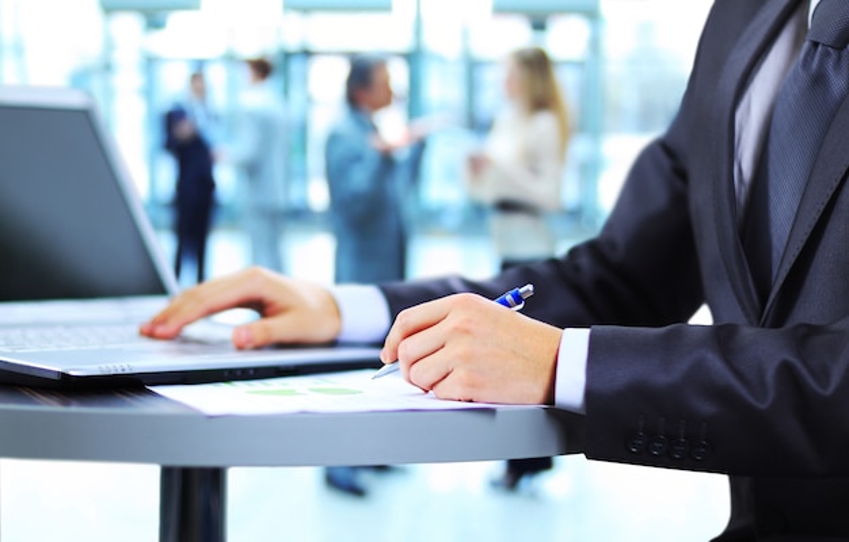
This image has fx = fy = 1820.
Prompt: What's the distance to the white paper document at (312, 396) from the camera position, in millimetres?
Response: Roughly 1361mm

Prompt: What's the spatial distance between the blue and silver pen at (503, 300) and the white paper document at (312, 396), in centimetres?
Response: Roughly 17.4cm

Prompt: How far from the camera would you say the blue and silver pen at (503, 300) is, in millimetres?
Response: Roughly 1422mm

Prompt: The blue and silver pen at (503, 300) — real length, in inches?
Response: Roughly 5.7in

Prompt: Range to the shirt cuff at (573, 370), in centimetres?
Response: Roughly 135.5cm

